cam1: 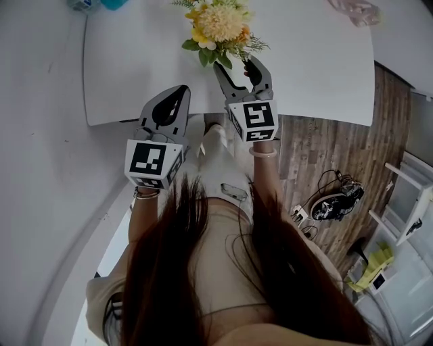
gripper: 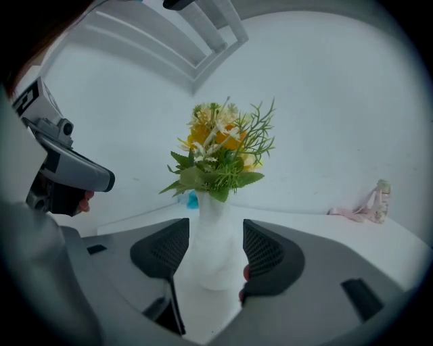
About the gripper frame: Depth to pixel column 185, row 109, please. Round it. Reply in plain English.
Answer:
The distance from the camera to pixel column 185, row 109 is 61 cm.
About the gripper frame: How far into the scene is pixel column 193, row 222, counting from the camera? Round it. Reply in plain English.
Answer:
By my estimate, pixel column 193, row 222 is 40 cm from the camera.
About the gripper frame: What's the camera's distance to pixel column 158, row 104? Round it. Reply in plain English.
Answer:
The image puts pixel column 158, row 104 at a depth of 46 cm.
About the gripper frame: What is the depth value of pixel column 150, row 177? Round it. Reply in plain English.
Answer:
Pixel column 150, row 177 has a depth from the camera of 46 cm.
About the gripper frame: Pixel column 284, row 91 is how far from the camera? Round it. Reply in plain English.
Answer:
The z-distance from the camera to pixel column 284, row 91 is 37 cm.
